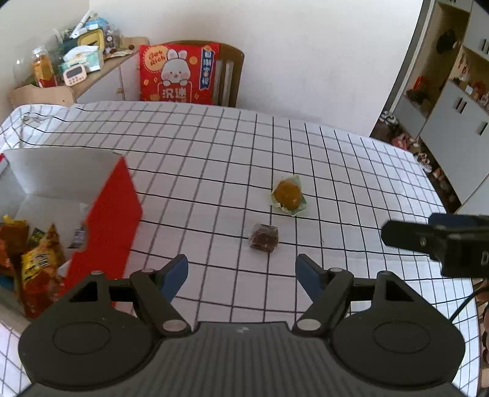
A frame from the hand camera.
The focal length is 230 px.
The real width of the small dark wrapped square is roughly 0.036 metres.
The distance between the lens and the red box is 0.204 metres.
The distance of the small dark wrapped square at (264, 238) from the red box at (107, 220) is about 0.182 metres.
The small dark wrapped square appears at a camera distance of 0.276 metres.
